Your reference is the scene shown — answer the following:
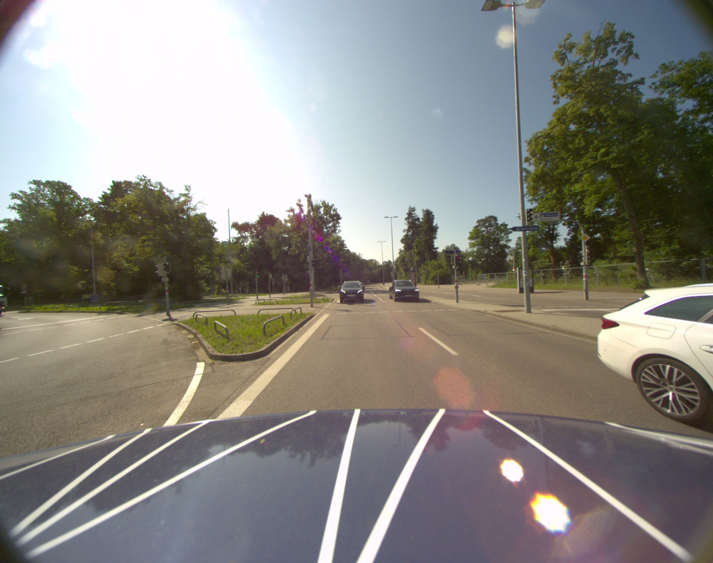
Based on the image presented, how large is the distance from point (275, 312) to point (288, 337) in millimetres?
7938

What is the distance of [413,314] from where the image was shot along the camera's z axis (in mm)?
12213

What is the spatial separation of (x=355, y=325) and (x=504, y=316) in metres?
6.01

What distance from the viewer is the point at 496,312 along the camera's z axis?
11.1 meters

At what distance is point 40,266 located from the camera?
4359cm

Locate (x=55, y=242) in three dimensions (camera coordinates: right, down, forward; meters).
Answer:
(-53.28, -7.34, 44.04)

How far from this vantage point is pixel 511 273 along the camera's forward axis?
41903 millimetres

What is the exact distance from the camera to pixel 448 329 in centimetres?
846

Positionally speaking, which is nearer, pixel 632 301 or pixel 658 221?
pixel 632 301

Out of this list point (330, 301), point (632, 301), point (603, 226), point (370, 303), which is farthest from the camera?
point (603, 226)

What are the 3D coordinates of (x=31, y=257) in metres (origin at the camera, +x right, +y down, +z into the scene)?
(-54.80, -4.57, 42.04)

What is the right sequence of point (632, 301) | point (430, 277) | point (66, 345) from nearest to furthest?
point (632, 301)
point (66, 345)
point (430, 277)

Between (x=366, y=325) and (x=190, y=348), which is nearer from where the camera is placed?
(x=190, y=348)

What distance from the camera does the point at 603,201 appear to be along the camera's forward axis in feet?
83.5

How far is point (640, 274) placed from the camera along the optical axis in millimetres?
18102

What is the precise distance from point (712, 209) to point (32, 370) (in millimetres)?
39161

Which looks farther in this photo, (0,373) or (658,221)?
(658,221)

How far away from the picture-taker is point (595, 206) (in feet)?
79.0

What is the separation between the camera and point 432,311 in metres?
13.2

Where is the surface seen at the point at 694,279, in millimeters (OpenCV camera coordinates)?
(22744, -316, 16908)

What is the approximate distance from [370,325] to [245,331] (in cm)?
440

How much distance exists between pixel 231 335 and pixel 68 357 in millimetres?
3944

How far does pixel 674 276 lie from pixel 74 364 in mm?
33837
